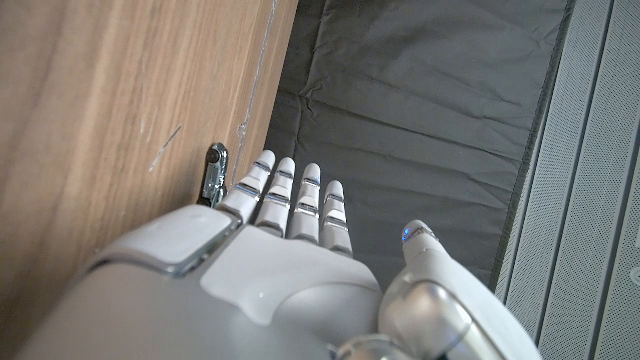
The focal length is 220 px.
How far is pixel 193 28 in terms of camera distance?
0.457 feet

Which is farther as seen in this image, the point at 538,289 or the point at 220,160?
the point at 538,289

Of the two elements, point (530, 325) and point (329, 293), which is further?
point (530, 325)

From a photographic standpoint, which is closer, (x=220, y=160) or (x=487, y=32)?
(x=220, y=160)

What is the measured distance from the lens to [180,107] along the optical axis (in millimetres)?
147

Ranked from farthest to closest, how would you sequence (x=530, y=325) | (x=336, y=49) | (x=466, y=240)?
(x=530, y=325), (x=466, y=240), (x=336, y=49)

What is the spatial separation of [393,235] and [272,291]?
0.69m

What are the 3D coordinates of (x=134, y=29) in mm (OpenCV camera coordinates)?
(-82, -63, 96)

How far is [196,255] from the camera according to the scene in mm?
61

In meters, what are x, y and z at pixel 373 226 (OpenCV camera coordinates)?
(0.153, 0.110, 0.686)

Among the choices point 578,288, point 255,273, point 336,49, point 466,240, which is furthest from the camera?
point 578,288

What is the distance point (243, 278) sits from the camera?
61mm

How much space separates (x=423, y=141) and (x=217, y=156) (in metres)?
0.64

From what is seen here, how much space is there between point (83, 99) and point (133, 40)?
34mm

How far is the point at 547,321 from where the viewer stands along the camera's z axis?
1103 mm

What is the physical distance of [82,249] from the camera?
9.6cm

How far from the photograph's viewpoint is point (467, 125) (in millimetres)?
705

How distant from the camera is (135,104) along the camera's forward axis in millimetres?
107

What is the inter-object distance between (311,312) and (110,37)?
11.9cm

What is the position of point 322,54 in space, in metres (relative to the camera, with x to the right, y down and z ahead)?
(-0.004, -0.350, 0.631)

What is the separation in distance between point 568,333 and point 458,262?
831 millimetres

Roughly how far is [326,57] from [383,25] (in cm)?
19.0

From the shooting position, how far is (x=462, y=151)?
27.91 inches
